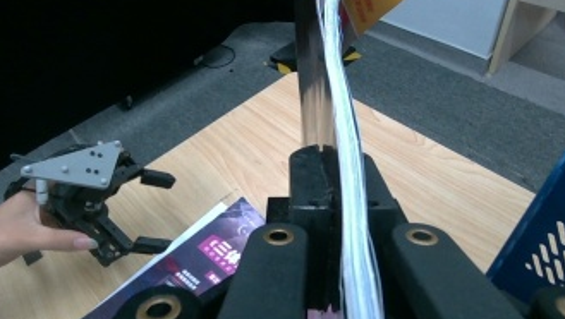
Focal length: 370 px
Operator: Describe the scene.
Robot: A wooden table stands on a grey carpeted floor, with a purple printed booklet lying on it. On the left, a hand holds a black mechanical gripper with a grey plate on it, and part of a blue slotted basket shows on the right. Black gripper parts and a bundle of pale, shiny material fill the middle foreground.
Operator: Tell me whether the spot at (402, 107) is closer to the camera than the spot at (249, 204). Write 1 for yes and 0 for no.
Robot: 0
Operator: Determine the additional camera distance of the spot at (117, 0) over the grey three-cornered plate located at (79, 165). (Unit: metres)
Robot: The extra depth of the spot at (117, 0) over the grey three-cornered plate located at (79, 165) is 1.04 m.
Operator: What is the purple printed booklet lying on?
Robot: The wooden table.
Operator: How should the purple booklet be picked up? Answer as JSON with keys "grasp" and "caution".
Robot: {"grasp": "pinch it by an edge", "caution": "grip gently to avoid creasing the pages"}
